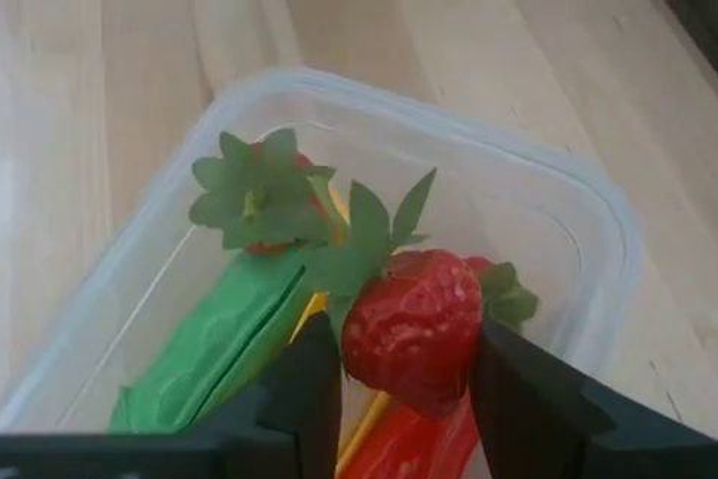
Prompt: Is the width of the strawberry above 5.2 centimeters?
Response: No.

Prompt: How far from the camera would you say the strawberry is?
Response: 8.7 centimeters.

